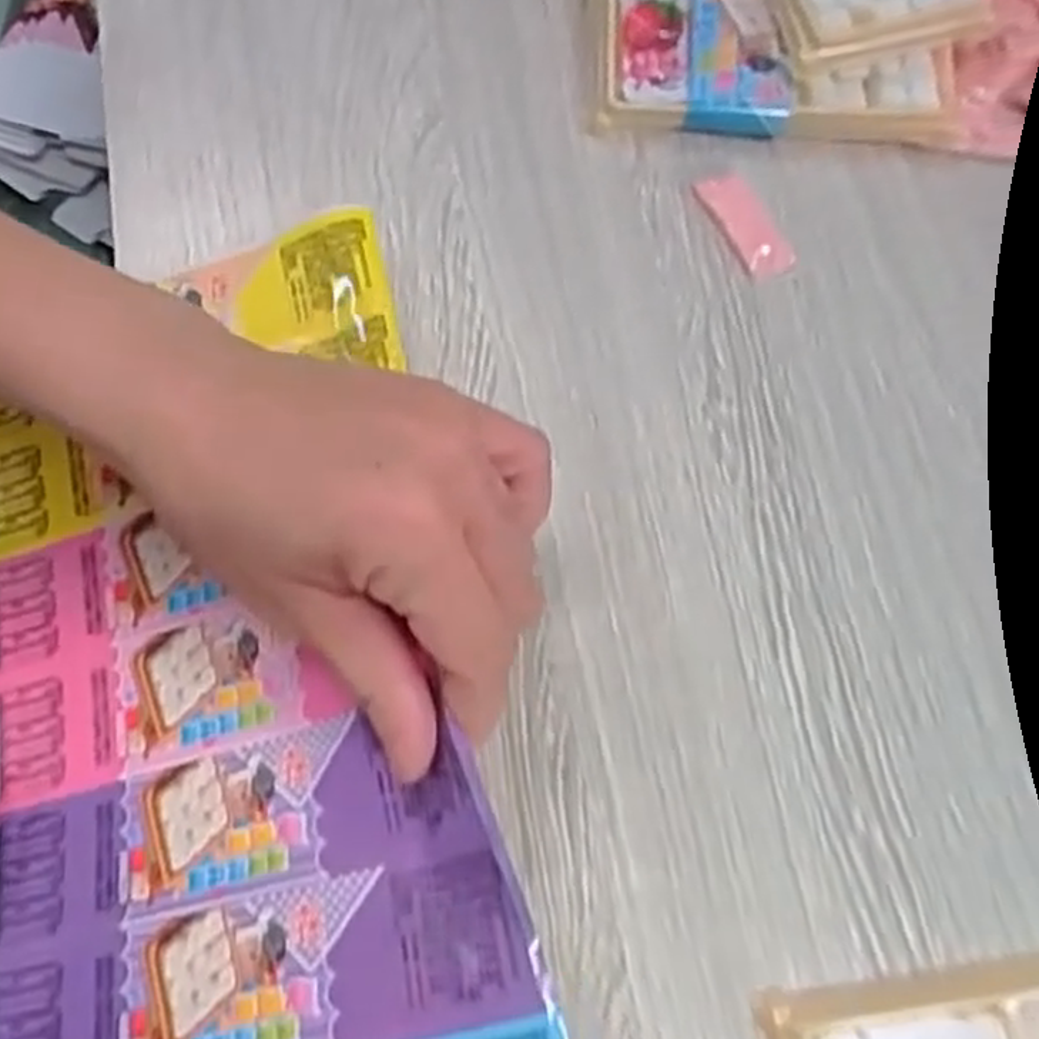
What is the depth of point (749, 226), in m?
0.389
